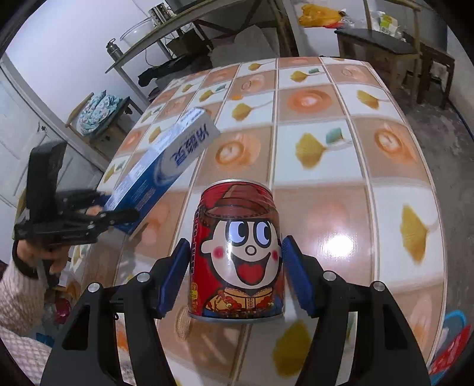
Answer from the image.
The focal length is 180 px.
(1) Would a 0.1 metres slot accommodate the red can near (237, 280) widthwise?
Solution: yes
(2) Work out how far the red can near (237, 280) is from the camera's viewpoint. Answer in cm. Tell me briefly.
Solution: The red can near (237, 280) lies at roughly 9.0 centimetres from the camera.
